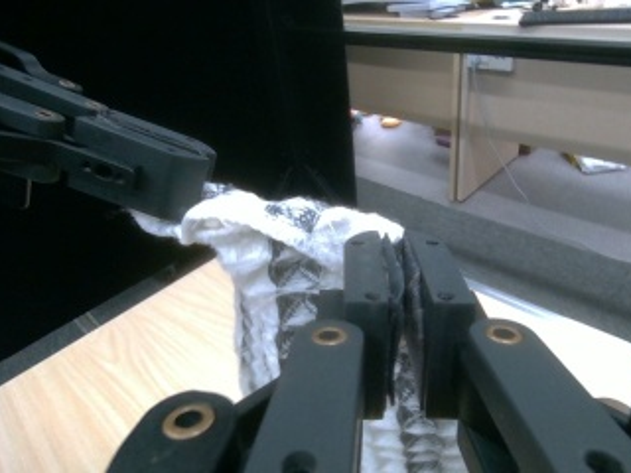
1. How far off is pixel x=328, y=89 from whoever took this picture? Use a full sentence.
The camera is separated from pixel x=328, y=89 by 141.5 cm.
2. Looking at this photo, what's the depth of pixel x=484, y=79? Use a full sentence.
Pixel x=484, y=79 appears at a camera distance of 150.2 cm.
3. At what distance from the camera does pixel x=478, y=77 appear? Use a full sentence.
Pixel x=478, y=77 has a depth from the camera of 151.5 cm.
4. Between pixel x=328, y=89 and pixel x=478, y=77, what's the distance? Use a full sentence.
The Euclidean distance from pixel x=328, y=89 to pixel x=478, y=77 measures 56.6 cm.
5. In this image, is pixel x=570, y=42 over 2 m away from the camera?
No.
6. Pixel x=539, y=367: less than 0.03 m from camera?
No.
